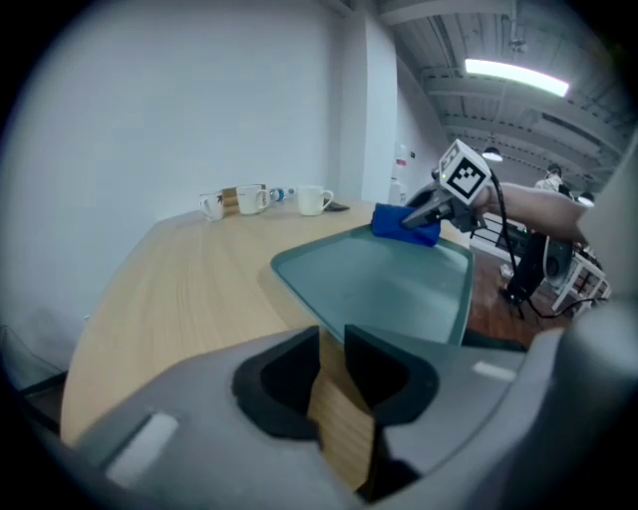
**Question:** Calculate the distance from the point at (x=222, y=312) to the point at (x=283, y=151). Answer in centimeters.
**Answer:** Approximately 95.6 cm

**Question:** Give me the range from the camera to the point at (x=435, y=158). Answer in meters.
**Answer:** Approximately 2.694 m

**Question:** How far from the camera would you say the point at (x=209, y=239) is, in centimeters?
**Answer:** Approximately 30.5 cm

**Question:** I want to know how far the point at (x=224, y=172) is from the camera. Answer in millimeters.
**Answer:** Approximately 644 mm

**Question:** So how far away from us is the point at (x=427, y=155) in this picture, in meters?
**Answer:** Approximately 2.390 m

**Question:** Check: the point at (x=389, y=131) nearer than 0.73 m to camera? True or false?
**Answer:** False

